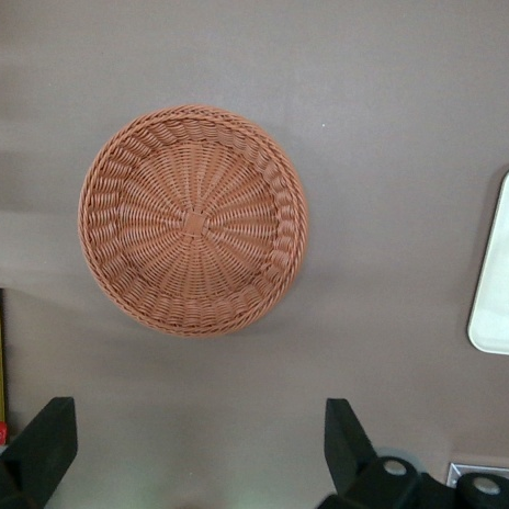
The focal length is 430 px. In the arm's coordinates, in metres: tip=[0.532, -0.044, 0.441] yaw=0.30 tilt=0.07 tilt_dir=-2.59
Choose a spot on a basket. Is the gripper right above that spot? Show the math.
Basket: at (193, 219)
Where the gripper would land: (246, 250)
Gap right in the picture: about -0.071 m
Gap up in the picture: about 0.041 m
Picture right, in the arm's axes = (cos(yaw), sin(yaw)) = (cos(0.30), sin(0.30)) = (0.955, 0.296)
Picture up, in the arm's axes = (-sin(yaw), cos(yaw)) = (-0.296, 0.955)
Move = gap right * picture right + gap up * picture up = -0.071 * (0.955, 0.296) + 0.041 * (-0.296, 0.955) = (-0.080, 0.018) m
New position = tip + move = (0.532, -0.044) + (-0.080, 0.018) = (0.452, -0.026) m
Length of the move = sqrt((-0.080)^2 + 0.018^2) = 0.082 m
Lined up (within 0.02 m)? 0.082 >= 0.02, so no
